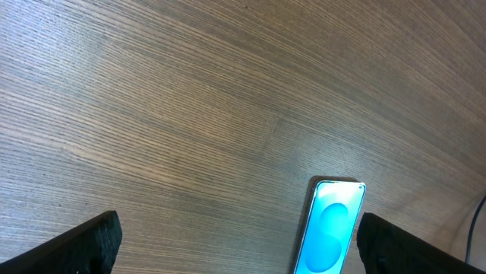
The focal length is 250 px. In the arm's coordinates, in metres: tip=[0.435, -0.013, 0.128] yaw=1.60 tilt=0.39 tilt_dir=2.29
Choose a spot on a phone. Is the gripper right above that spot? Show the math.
Phone: at (336, 199)
Spot straight below the gripper: (195, 143)
Error right in the picture ≈ 0.160 m
Error up in the picture ≈ -0.076 m
Picture right, in the arm's axes = (cos(yaw), sin(yaw)) = (cos(1.60), sin(1.60)) = (-0.029, 1.000)
Picture up, in the arm's axes = (-sin(yaw), cos(yaw)) = (-1.000, -0.029)
Move = error right · picture right + error up · picture up = 0.160 · (-0.029, 1.000) + (-0.076) · (-1.000, -0.029) = (0.071, 0.162) m
Goal = tip + move = (0.435, -0.013) + (0.071, 0.162) = (0.506, 0.149) m
Length of the move = √(0.071² + 0.162²) = 0.177 m
Lined up (within 0.02 m)? 0.177 ≥ 0.02, so no
